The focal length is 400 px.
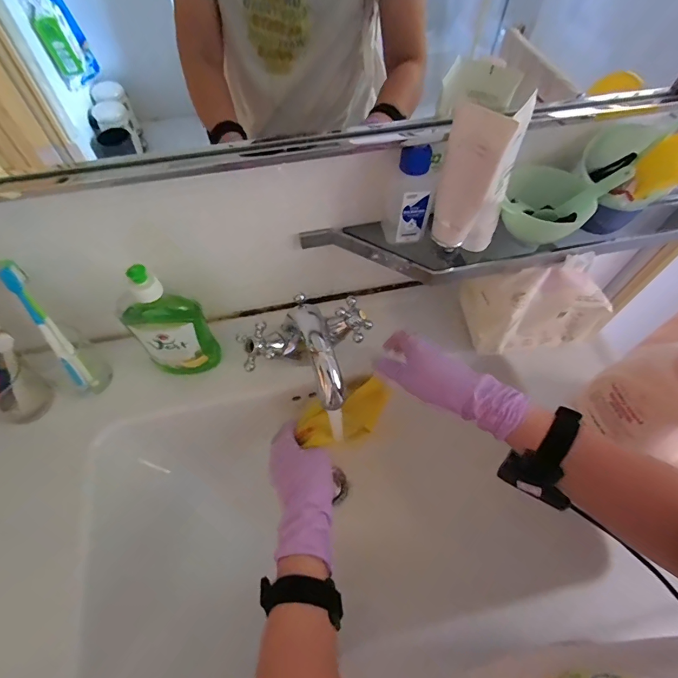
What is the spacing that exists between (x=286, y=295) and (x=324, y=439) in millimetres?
250

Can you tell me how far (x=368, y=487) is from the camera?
64.5cm

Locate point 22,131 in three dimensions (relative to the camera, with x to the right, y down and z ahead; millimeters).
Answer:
(-1282, -839, 1601)

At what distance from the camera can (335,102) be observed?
78.0cm

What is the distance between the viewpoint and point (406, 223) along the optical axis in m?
0.471

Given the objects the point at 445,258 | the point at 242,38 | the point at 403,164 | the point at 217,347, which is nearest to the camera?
the point at 403,164

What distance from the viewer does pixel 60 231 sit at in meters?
0.473

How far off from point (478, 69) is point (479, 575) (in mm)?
642

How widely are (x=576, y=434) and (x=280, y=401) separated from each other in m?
0.360

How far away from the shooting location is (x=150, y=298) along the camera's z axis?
0.425m

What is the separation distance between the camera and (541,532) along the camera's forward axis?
584 millimetres

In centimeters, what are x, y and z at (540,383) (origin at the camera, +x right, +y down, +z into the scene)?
(28.6, 6.3, 58.0)

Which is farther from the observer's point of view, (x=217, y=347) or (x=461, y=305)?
(x=461, y=305)

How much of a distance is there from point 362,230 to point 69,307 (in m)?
0.387

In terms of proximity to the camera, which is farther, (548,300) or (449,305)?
(449,305)

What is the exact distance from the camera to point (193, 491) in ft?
1.859

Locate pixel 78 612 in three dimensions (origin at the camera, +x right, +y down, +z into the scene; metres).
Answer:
(-0.276, 0.290, 0.425)

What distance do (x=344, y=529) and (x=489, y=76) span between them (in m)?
0.613

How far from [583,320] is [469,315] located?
0.480 ft

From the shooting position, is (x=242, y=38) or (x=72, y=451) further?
(x=242, y=38)

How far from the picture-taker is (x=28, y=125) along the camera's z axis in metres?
1.587

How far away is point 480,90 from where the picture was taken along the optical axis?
41.6 centimetres

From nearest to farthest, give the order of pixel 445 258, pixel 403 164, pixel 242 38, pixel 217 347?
pixel 403 164 → pixel 445 258 → pixel 217 347 → pixel 242 38
